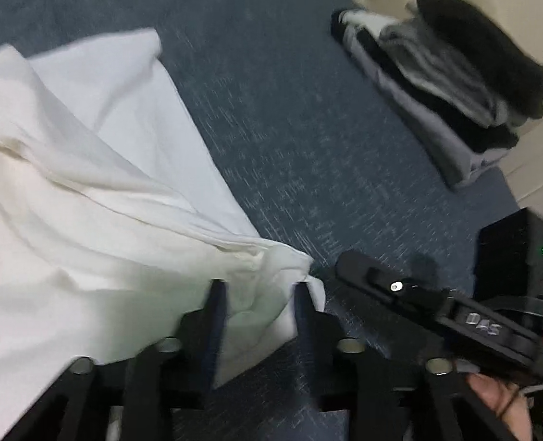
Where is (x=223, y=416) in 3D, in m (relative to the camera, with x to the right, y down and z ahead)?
(-0.032, 0.141, 0.180)

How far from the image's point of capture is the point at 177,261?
0.19 m

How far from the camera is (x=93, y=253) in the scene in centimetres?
16.9

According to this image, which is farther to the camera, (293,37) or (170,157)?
(293,37)

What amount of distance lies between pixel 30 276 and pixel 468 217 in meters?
0.55

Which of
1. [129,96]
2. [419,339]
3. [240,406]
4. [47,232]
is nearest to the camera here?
[47,232]

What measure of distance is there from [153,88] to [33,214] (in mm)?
165

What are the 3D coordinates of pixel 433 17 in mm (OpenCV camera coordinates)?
(256, -309, 333)

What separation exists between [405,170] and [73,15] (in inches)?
19.70

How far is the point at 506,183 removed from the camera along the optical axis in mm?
559

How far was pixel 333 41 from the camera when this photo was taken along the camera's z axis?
1.587ft

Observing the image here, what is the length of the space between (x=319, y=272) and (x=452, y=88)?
0.34 metres

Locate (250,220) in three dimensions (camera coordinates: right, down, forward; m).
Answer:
(-0.018, 0.000, 0.260)

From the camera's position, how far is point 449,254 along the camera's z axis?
354 millimetres

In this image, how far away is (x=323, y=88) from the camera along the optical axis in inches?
15.53

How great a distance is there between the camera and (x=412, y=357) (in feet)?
0.91

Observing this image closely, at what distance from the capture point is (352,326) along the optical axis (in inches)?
10.38

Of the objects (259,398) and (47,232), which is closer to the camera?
(47,232)

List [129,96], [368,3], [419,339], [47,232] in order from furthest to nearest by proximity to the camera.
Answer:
1. [368,3]
2. [419,339]
3. [129,96]
4. [47,232]

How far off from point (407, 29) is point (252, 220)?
422 mm

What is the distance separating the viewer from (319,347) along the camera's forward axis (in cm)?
8.2

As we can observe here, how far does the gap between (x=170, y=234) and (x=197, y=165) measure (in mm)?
82

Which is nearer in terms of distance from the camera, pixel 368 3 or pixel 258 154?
pixel 258 154
